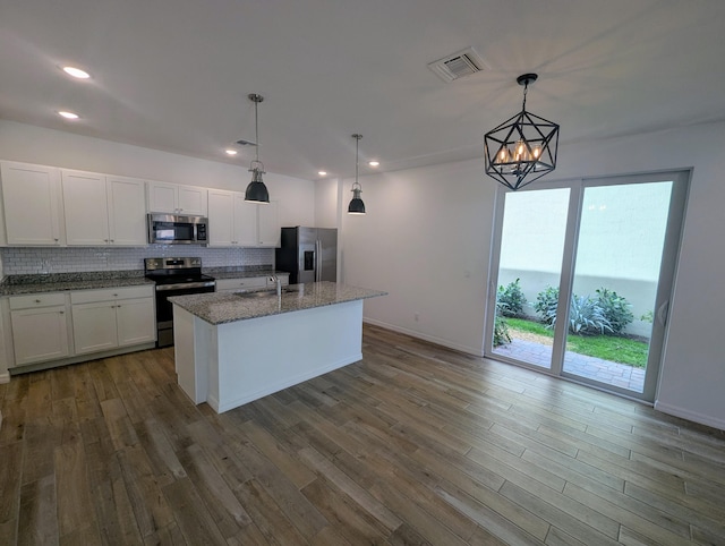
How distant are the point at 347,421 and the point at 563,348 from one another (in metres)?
2.81

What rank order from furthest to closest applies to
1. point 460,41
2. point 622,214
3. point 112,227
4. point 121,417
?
point 112,227, point 622,214, point 121,417, point 460,41

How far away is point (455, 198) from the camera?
14.8 feet

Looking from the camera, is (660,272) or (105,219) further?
(105,219)

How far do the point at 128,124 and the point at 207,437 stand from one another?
3324 mm

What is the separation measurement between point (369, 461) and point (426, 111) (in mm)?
2930

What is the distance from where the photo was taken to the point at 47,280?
3.78m

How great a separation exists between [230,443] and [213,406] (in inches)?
23.4

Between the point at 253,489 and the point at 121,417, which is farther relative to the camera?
the point at 121,417

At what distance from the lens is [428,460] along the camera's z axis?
7.56 ft

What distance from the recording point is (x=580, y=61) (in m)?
1.91

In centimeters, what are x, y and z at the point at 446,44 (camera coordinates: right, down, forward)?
(50, -134, 181)

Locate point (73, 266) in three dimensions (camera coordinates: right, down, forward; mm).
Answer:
(-3724, -80, 3951)

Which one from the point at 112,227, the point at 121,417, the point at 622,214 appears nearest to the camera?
the point at 121,417

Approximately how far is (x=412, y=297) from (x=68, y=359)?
181 inches

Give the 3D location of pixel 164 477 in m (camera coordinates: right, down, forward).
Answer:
(-1.32, 1.37, 2.05)

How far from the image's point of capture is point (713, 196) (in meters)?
2.78

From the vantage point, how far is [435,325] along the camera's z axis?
486 cm

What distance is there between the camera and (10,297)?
10.4ft

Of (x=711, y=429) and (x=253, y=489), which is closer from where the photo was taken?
(x=253, y=489)

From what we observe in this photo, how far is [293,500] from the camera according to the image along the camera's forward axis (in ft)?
6.31

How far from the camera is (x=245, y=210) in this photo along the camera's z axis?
516 centimetres

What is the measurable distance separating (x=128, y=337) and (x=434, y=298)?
168 inches
